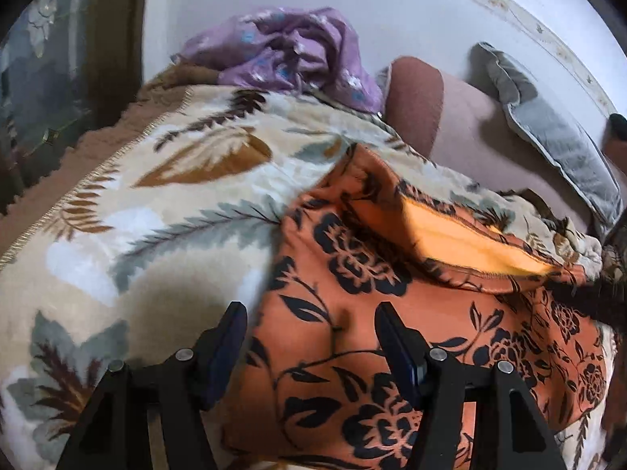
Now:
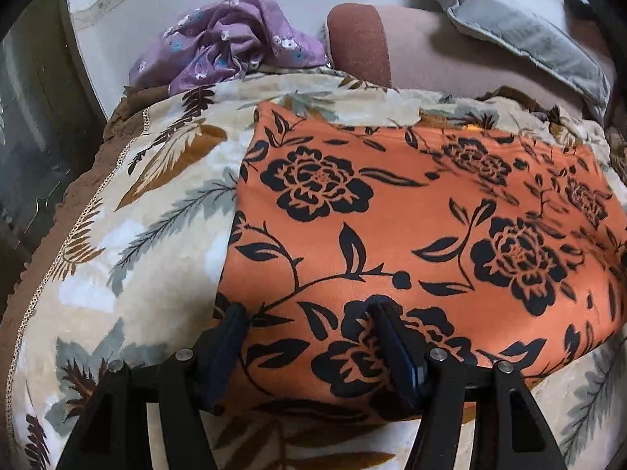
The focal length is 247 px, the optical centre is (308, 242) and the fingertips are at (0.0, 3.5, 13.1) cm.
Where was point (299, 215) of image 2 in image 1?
[344, 284]
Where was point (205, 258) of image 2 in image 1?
[234, 290]
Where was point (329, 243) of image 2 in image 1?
[366, 319]
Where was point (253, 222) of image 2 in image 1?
[302, 277]
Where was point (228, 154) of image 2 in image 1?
[271, 179]
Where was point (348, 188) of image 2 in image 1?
[392, 268]
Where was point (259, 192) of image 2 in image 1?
[310, 246]
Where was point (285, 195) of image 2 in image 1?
[334, 259]
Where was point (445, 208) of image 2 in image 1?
[466, 310]
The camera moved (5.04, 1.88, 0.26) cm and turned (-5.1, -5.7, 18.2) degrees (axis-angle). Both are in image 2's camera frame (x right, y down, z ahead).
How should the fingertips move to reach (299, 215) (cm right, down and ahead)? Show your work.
Same point in image 1: (344, 284)
Lens distortion: small
Without the rotation = (344, 284) rotated by (5.1, 5.7, -18.2) degrees = (377, 245)
Shift in x = 377 − 299 = 78 px
Pixels from centre = 377 − 308 = 69 px
Depth = (focal length × move right − pixels from centre × move ahead) ÷ shift = (247 × 5.04 − 69 × 0.26) ÷ 78 = (1244.88 − 17.94) ÷ 78 = 1226.94 ÷ 78 = 15.7 cm
Right of the camera = (x − centre x) × depth ÷ focal length = (299 − 308) × 15.7 ÷ 247 = -0.6 cm
Down from the camera = (y − centre y) × depth ÷ focal length = (215 − 242) × 15.7 ÷ 247 = -1.7 cm
From the fingertips = (right, down, depth) − fingertips = (-0.6, -1.7, 15.7) − (0.0, 3.5, 13.1) = (-0.6, -5.2, 2.6) cm
Is that point where the fingertips would close? no
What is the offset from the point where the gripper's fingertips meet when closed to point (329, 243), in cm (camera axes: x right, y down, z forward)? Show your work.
Same point in image 1: (366, 319)
Lens distortion: small
Without the rotation = (366, 319) rotated by (5.1, 5.7, -18.2) degrees = (409, 272)
Shift in x = 409 − 329 = 80 px
Pixels from centre = 409 − 308 = 101 px
Depth = (focal length × move right − pixels from centre × move ahead) ÷ shift = (247 × 5.04 − 101 × 0.26) ÷ 80 = (1244.88 − 26.26) ÷ 80 = 1218.62 ÷ 80 = 15.2 cm
Right of the camera = (x − centre x) × depth ÷ focal length = (329 − 308) × 15.2 ÷ 247 = 1.3 cm
Down from the camera = (y − centre y) × depth ÷ focal length = (243 − 242) × 15.2 ÷ 247 = 0.1 cm
From the fingertips = (right, down, depth) − fingertips = (1.3, 0.1, 15.2) − (0.0, 3.5, 13.1) = (1.3, -3.4, 2.1) cm
Is that point where the fingertips would close? no
